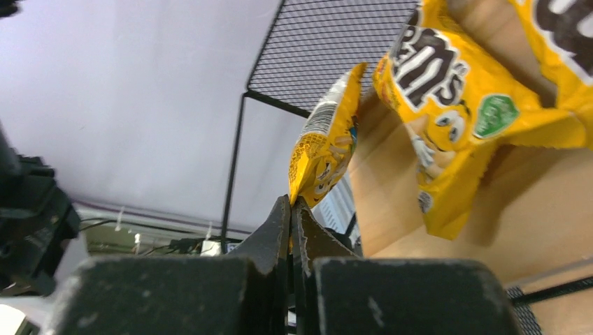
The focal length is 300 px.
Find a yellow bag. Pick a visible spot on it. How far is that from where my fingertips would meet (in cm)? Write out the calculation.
Where the fingertips would meet: pixel (291, 202), depth ≈ 15.0 cm
Yellow bag: pixel (326, 143), depth ≈ 14.8 cm
Forward = object depth − fingertip depth = 14.8 − 15.0 = -0.2 cm
Right of the fingertips ≈ 1.7 cm
Down from the fingertips ≈ -2.9 cm
Distance = √(forward² + right² + down²) = √((-0.2)² + 1.7² + (-2.9)²) = 3.4 cm
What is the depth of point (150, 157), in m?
0.56
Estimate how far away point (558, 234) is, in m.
0.09
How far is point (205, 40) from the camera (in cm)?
46.1
